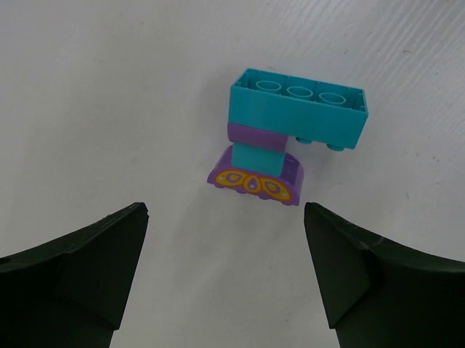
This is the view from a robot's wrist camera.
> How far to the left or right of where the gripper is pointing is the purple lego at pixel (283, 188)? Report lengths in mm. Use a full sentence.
The horizontal offset in the image from the tool tip to the purple lego at pixel (283, 188) is 36 millimetres to the right.
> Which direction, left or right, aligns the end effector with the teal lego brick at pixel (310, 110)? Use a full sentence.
Relative to my fingers, the teal lego brick at pixel (310, 110) is on my right.
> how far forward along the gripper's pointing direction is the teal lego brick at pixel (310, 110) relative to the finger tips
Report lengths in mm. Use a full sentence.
Along the gripper's pointing direction, the teal lego brick at pixel (310, 110) lies ahead of the fingertips by 22 millimetres.
